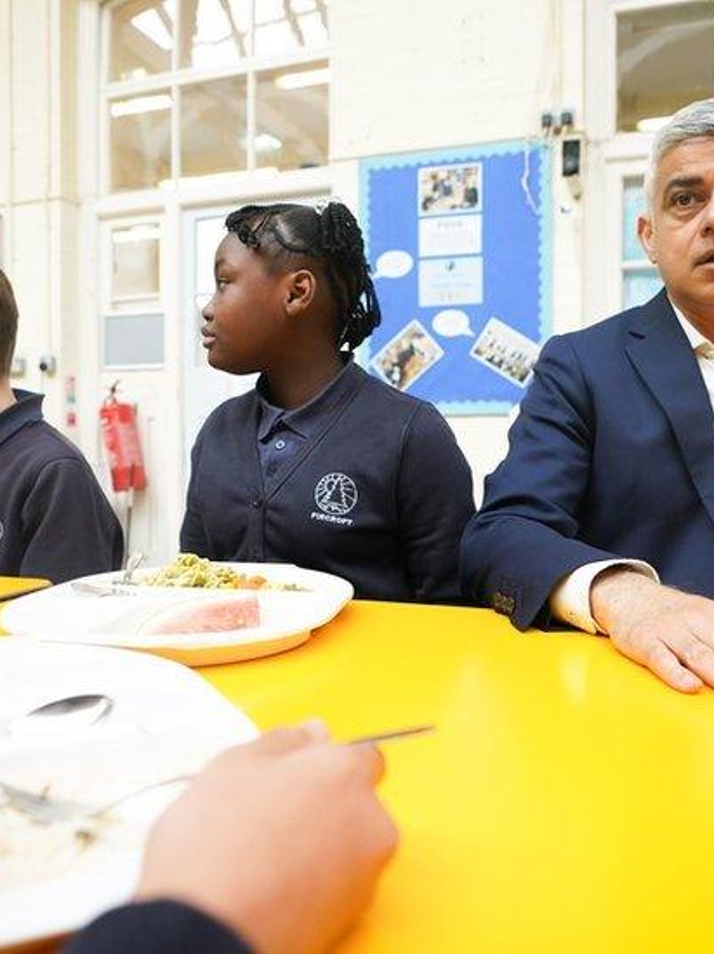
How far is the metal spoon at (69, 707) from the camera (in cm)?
61.5
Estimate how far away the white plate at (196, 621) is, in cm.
91.8
